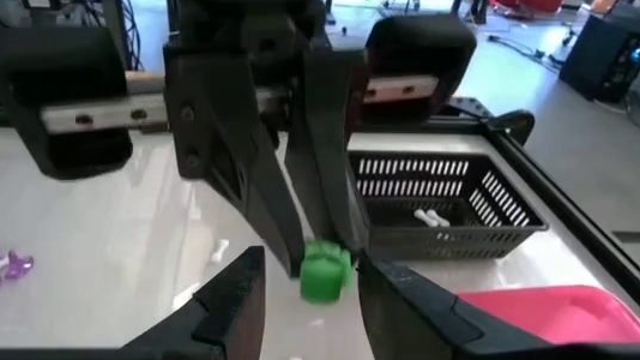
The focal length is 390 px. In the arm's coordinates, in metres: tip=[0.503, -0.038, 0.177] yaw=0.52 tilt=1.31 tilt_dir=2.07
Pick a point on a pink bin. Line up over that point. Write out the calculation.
Pink bin: at (567, 313)
Going straight down, the gripper lands at: (322, 273)
Error right in the picture ≈ 0.189 m
Error up in the picture ≈ 0.091 m (measured in the arm's xy plane; from this camera angle, the point appears below the landing spot)
Picture right, in the arm's axes = (cos(yaw), sin(yaw)) = (cos(0.52), sin(0.52)) = (0.868, 0.497)
Picture up, in the arm's axes = (-sin(yaw), cos(yaw)) = (-0.497, 0.868)
Move = error right × picture right + error up × picture up = 0.189 × (0.868, 0.497) + 0.091 × (-0.497, 0.868) = (0.119, 0.173) m
Target = tip + move = (0.503, -0.038) + (0.119, 0.173) = (0.622, 0.135) m
Length of the move = √(0.119² + 0.173²) = 0.210 m
Lined up already (within 0.02 m)? 0.210 ≥ 0.02, so no
